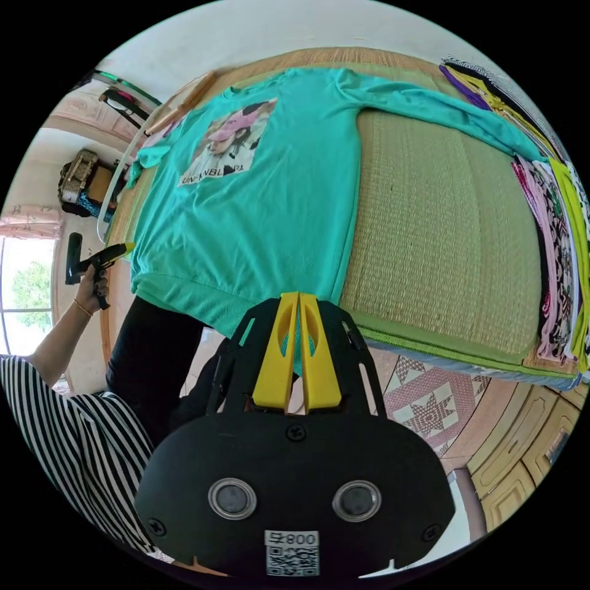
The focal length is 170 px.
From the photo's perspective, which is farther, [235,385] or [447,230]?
[447,230]

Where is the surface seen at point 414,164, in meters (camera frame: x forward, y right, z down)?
(0.196, 0.196, -0.229)

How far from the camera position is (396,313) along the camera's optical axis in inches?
8.52

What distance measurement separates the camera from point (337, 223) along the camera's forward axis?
0.227 meters

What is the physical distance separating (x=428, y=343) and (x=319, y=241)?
0.216 meters

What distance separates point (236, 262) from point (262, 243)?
5.5 cm

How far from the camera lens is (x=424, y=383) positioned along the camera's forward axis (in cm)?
71.4

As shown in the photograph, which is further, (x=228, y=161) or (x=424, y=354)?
(x=228, y=161)

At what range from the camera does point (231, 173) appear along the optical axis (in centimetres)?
29.9

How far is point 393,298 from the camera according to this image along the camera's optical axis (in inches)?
8.57

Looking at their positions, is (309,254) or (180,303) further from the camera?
(180,303)

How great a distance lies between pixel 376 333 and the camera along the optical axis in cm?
22.5

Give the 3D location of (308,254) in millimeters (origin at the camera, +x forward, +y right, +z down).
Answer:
(243, 14, -66)

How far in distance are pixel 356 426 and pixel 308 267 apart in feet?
0.706

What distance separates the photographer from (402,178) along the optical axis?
206mm

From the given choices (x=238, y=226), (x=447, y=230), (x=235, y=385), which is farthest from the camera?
(x=238, y=226)

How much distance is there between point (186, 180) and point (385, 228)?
1.613 ft

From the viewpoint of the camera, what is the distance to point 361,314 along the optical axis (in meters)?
0.230

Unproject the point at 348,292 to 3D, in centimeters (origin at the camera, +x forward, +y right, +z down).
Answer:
(23.5, 7.0, -1.2)

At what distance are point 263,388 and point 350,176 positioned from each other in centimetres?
28.9

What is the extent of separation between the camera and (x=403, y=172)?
20.5 cm

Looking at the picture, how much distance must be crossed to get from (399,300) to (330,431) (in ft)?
0.713

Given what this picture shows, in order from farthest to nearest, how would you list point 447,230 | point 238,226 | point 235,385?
point 238,226
point 447,230
point 235,385
